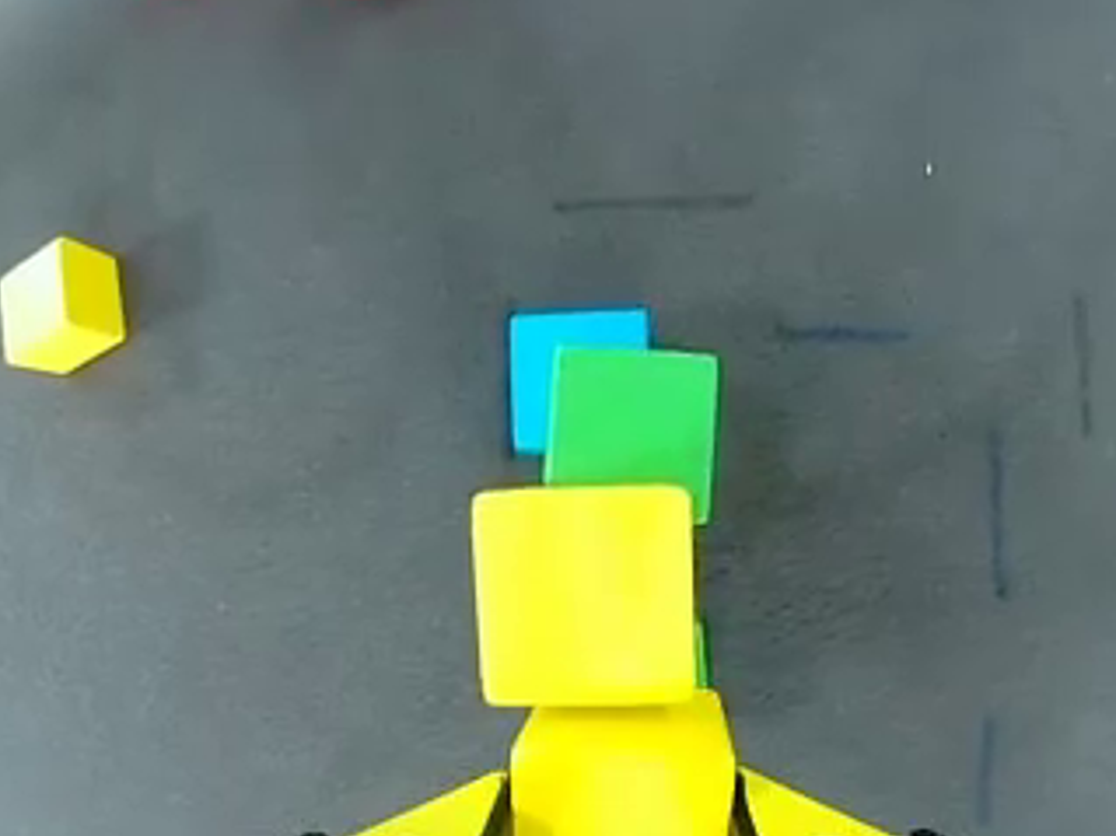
To fit around the yellow cube near (x=578, y=564), the fingers should spread 0.029 m.
